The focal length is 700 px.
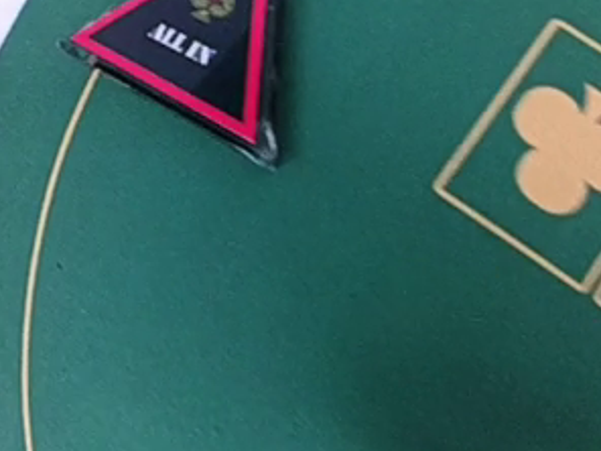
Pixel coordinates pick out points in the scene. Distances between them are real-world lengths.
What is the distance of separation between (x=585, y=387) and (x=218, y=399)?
0.09 metres

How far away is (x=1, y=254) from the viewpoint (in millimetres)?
179

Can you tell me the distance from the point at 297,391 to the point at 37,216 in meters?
0.08

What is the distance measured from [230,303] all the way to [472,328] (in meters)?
0.06

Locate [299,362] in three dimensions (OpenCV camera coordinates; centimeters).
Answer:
(0.0, 3.1, 15.9)

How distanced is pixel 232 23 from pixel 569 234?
95 millimetres

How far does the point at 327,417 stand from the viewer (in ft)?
0.51

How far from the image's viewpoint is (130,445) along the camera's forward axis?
0.16 metres

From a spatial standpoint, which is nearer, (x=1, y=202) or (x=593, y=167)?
(x=593, y=167)

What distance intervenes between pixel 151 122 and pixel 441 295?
85 millimetres

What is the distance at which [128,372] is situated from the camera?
166 millimetres

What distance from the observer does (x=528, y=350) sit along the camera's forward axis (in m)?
0.15

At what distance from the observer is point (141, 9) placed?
173mm

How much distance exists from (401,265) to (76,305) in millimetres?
82

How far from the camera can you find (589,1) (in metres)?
0.16

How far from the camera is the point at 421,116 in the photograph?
0.17 meters

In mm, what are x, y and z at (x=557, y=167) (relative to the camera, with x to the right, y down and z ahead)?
(60, -14, 157)

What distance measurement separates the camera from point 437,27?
0.555 feet

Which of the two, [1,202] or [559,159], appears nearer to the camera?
[559,159]

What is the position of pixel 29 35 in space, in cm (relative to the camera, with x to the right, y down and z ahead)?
(-8.1, -5.5, 19.2)

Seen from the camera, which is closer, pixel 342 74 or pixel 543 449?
pixel 543 449
